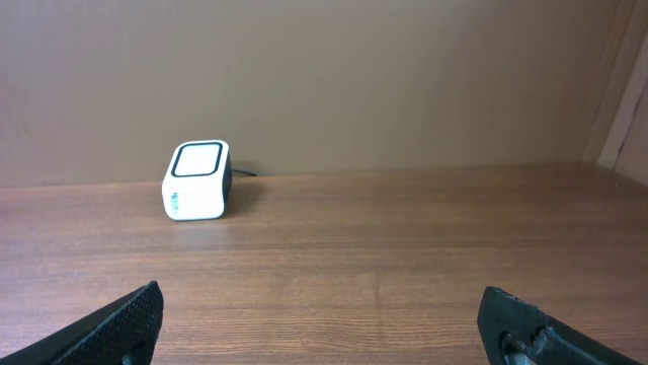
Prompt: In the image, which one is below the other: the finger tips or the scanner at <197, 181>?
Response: the finger tips

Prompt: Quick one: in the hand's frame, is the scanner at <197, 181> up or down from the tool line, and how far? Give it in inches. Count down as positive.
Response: 5.1

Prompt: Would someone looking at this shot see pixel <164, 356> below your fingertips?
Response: yes

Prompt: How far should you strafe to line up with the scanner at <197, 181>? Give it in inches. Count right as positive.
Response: -7.2

